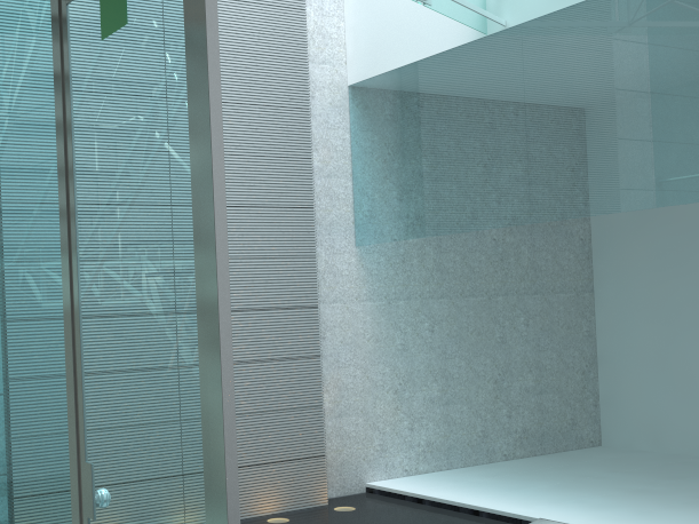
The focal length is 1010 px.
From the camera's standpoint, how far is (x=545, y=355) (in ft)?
25.5

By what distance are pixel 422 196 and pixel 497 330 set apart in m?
1.67

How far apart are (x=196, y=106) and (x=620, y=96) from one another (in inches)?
136

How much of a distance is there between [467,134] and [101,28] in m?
3.72

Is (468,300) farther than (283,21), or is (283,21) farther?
(468,300)

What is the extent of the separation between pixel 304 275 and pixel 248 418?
3.14 ft

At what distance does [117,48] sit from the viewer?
7.72ft

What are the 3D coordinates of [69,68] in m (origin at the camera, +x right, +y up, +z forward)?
(-0.73, 0.51, 2.61)

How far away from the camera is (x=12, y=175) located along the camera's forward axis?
9.92 ft

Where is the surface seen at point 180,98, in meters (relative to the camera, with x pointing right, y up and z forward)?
(-0.35, 0.34, 2.09)

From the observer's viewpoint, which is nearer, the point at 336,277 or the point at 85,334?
the point at 85,334

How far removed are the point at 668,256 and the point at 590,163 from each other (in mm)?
2662

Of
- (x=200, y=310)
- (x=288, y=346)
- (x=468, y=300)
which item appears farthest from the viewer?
(x=468, y=300)

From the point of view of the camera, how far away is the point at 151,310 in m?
2.22

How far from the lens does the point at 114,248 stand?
2382 mm

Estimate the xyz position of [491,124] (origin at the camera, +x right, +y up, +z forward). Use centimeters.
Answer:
(78, 76, 575)

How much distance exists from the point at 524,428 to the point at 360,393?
1530 millimetres

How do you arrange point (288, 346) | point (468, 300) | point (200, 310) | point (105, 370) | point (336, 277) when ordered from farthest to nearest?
point (468, 300) → point (336, 277) → point (288, 346) → point (105, 370) → point (200, 310)

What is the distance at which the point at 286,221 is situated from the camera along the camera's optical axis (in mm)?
6245

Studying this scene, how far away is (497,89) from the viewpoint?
5.71m

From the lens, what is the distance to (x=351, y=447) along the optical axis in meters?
6.67

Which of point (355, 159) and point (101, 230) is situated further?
point (355, 159)

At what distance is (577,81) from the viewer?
5.26 meters
